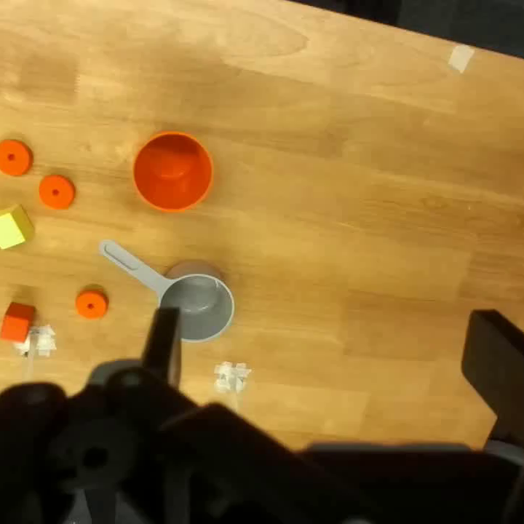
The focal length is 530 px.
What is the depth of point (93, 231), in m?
0.605
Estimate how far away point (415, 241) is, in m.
0.663
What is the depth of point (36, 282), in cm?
62.0
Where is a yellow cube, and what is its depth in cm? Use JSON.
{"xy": [11, 226], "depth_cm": 56.0}
